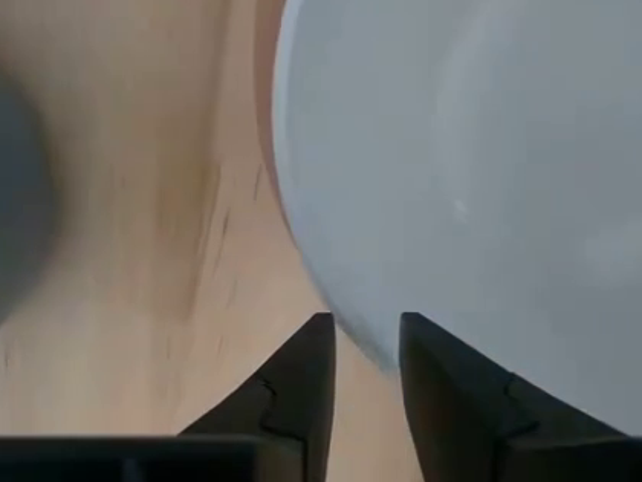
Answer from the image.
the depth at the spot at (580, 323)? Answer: I'd say 18.7 centimetres.
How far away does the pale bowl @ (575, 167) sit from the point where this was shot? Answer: That's 18.2 centimetres.
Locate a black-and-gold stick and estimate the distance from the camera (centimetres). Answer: I don't see a black-and-gold stick.
